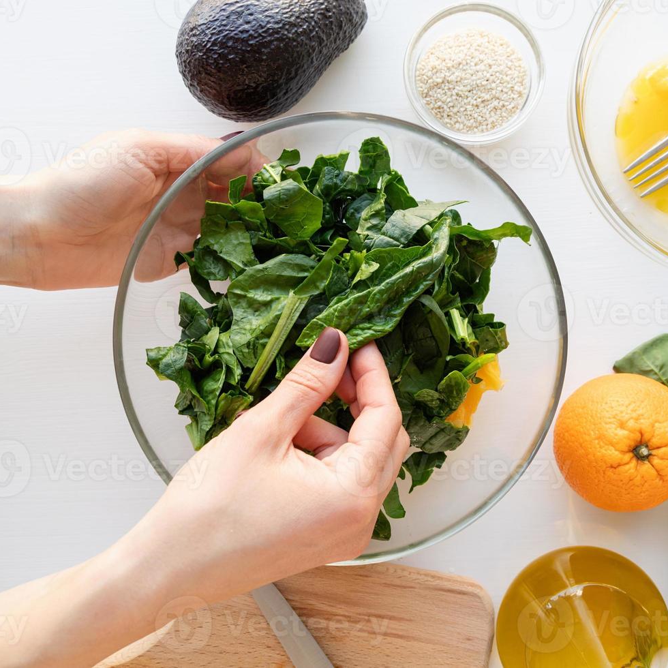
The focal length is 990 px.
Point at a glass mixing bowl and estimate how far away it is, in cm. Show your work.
Position in the image: (509, 301)
Edges: (131, 249), (564, 374)
Size in the image = sqrt((564 - 131)**2 + (374 - 249)**2) = 451 px
True size ~ 23.0 cm
Distance from the camera = focal length * true size / size in the image = 990 * 23.0 / 451 = 50.5 cm
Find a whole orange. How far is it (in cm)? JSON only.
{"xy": [626, 442], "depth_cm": 49.4}
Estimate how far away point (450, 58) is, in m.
0.551
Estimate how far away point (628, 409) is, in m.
0.498
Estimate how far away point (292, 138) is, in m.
0.509
